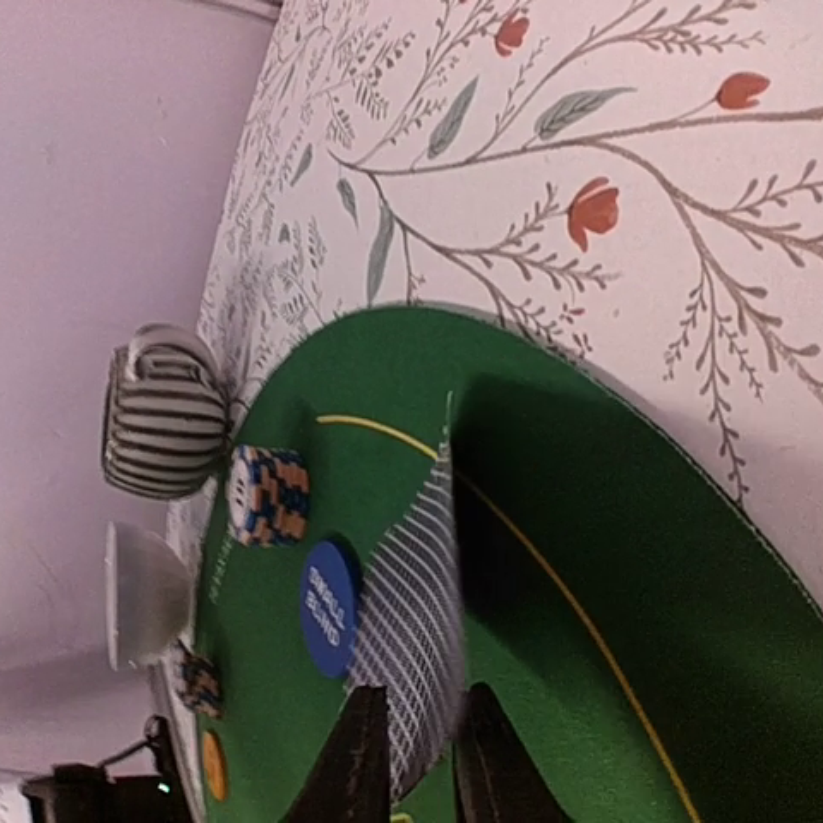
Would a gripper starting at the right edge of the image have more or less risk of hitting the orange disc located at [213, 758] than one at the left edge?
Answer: Less.
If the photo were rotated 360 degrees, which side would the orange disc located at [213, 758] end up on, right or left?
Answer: Left.
